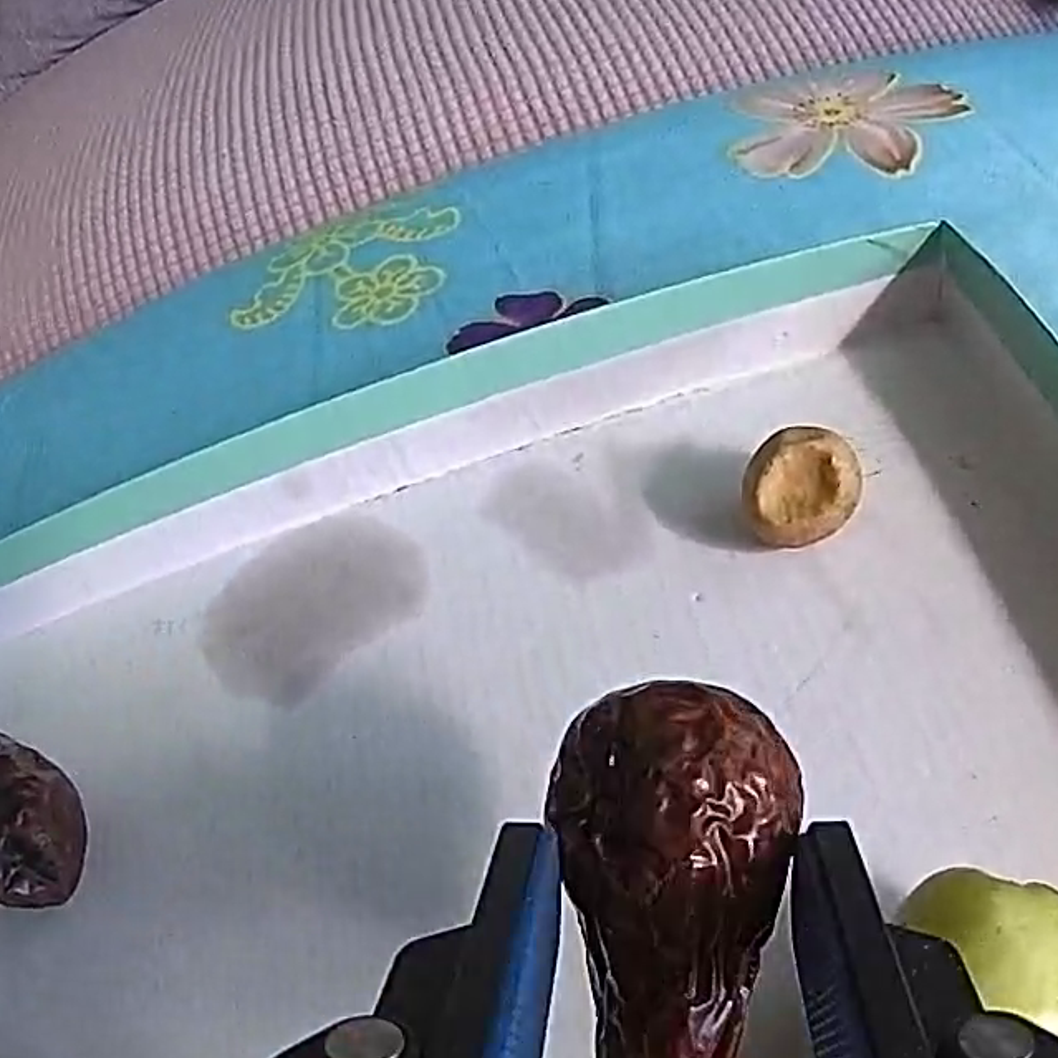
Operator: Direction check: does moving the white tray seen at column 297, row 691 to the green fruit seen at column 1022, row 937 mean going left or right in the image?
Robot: Right
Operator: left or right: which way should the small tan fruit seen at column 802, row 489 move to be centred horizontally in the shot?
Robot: Left
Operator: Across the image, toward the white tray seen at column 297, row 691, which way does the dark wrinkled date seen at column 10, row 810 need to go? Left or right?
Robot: Right
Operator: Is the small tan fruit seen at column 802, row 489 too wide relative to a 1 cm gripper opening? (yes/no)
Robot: Yes
